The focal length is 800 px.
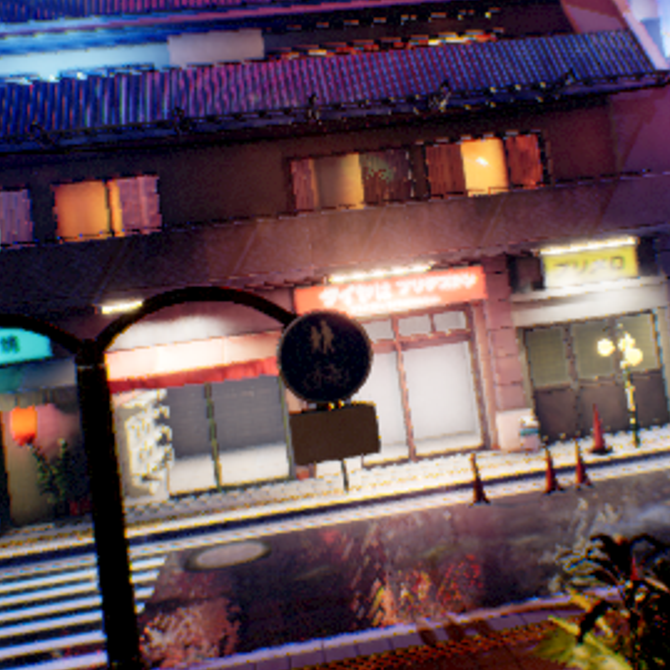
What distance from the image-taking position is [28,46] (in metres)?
18.1

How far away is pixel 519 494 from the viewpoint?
14331 millimetres

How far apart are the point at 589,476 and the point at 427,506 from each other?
3.12 m

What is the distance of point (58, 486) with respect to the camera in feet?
55.4

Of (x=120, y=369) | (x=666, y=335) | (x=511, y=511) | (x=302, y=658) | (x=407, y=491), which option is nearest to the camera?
(x=302, y=658)

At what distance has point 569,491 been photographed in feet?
46.0

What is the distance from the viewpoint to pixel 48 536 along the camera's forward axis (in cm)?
1537

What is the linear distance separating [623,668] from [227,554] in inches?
369

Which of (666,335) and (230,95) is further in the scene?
(666,335)

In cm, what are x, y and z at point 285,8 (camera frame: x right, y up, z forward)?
(-112, 750, 1768)

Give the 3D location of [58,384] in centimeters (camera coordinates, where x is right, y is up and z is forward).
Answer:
(-530, -89, 1573)

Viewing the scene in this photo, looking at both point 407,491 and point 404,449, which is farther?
point 404,449

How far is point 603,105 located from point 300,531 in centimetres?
1134

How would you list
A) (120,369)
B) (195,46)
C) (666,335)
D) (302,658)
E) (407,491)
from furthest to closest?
(195,46) > (666,335) > (120,369) > (407,491) > (302,658)

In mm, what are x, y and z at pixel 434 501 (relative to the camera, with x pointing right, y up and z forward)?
(1829, -2960, 14682)

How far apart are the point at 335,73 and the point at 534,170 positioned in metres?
5.05

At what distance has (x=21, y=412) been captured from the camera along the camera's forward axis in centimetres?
1632

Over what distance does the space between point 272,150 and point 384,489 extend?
7.38 meters

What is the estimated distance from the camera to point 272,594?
36.2 ft

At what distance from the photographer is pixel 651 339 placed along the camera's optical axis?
58.0ft

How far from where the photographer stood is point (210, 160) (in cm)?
1677

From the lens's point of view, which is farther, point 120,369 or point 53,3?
point 53,3

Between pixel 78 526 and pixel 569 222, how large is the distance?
11.4m
